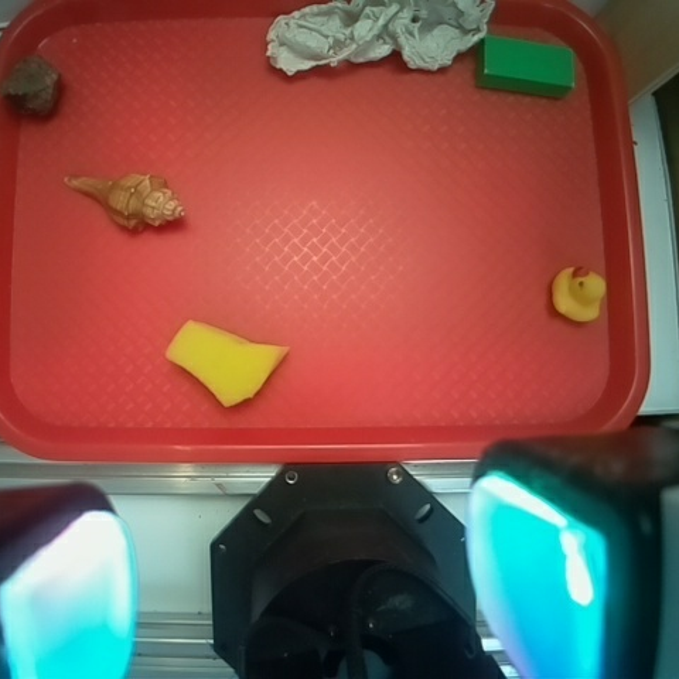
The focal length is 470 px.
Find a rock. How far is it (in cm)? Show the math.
Location: (33, 85)
Edges: (14, 68), (55, 105)
Span in pixels = √((55 - 14)² + (105 - 68)²) = 55 px
Actual span ≈ 3.3 cm
Distance = focal length × actual span / span in pixels = 470 × 3.3 / 55 = 28.2 cm
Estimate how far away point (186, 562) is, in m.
0.278
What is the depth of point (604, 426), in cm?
27.5
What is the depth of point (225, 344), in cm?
26.5
